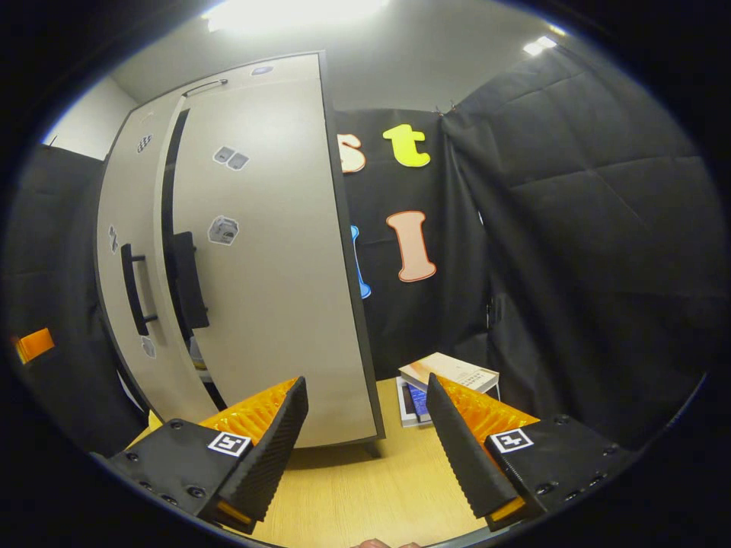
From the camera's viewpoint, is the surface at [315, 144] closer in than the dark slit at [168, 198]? no
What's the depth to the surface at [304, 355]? 31.9 centimetres
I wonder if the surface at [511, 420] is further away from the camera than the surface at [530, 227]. no
